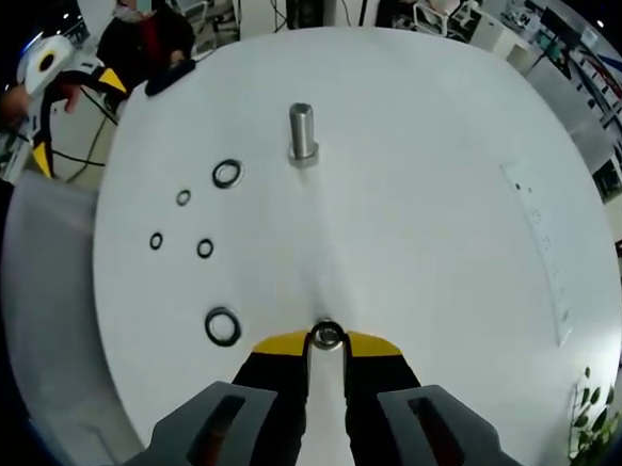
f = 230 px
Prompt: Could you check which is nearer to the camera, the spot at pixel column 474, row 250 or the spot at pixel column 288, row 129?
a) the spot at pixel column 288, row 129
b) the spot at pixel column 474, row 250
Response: b)

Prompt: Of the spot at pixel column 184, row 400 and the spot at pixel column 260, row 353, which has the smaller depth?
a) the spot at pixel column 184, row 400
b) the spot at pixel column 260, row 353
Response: b)

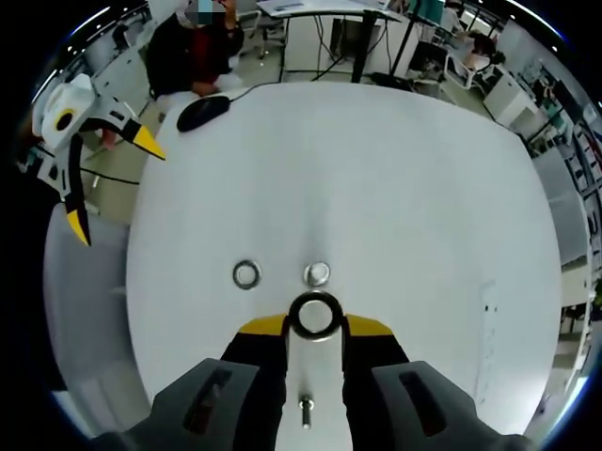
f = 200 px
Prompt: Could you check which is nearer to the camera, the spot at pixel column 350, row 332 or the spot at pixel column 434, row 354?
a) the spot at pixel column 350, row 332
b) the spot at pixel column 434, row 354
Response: a)

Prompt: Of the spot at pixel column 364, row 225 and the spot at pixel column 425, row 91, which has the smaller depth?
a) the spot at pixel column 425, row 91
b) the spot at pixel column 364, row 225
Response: b)

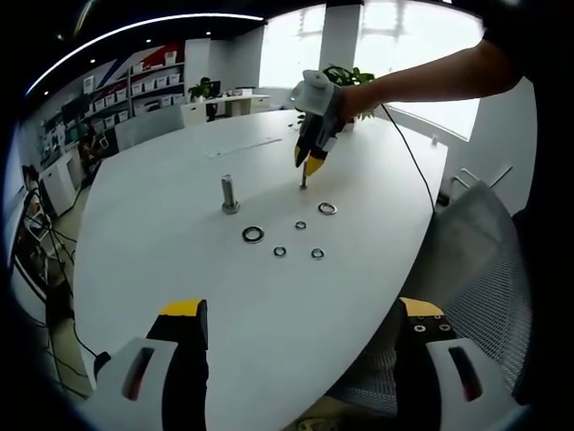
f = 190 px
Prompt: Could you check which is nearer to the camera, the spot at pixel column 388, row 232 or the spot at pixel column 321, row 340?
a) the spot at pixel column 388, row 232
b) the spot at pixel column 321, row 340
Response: b)

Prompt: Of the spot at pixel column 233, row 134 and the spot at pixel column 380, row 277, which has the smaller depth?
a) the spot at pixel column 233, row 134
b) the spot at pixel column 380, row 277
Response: b)

